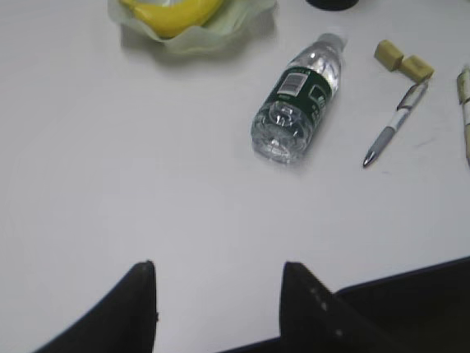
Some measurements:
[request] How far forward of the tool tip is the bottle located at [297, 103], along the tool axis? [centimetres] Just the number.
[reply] 28.2
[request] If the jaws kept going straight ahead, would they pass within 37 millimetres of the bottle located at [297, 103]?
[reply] no
